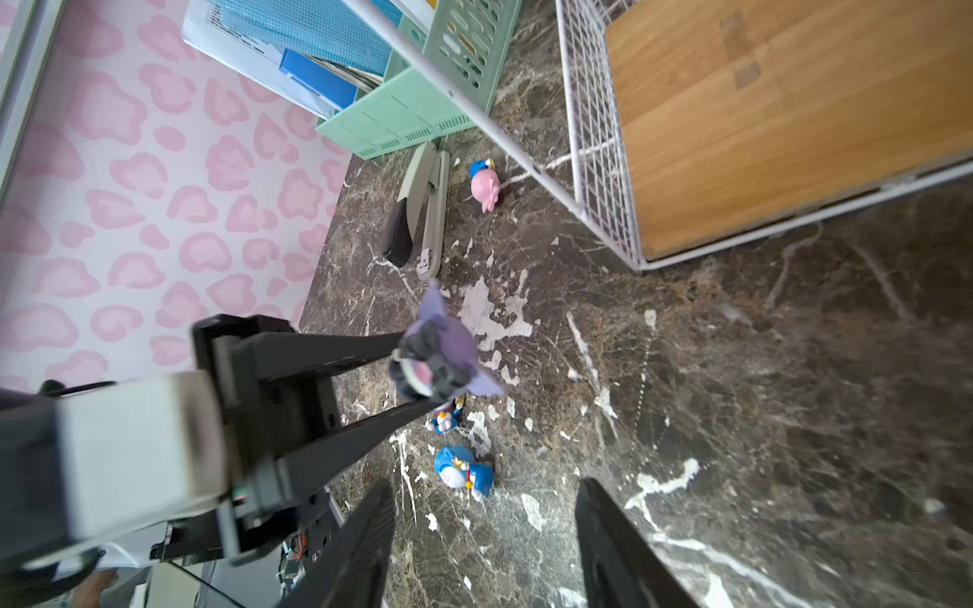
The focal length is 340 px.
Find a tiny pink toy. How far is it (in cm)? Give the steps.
Location: (485, 186)
Opposite edges: (478, 161), (491, 211)
Size in the image = sqrt((491 - 478)^2 + (211 - 161)^2) = 52 px
Real size: about 5.0 cm
Distance = focal length * real size / size in the image = 340 * 5.0 / 52 = 32.7 cm
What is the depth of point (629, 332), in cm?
21.7
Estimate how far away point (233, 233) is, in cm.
61.2
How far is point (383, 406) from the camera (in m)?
0.394
